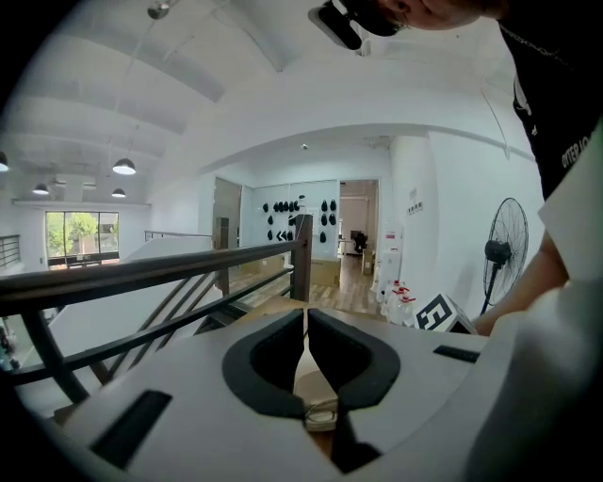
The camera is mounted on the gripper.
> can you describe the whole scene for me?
it's a bright, white-walled indoor space seen through a fisheye lens, with a dark gripper at the bottom and a dark railing on the left. a person in a black top leans in from the right, near a white cube with a black pattern and a black fan. in the back there are rows of dark items on a wall, an open doorway, hanging lamps and a window with greenery outside.
> Which has the larger distance to the camera, the railing seen at (188, 268) or the surface at (239, 140)? Use a full sentence.
Looking at the railing seen at (188, 268) and the surface at (239, 140), the one further back is the surface at (239, 140).
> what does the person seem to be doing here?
handling a white cube with a black pattern
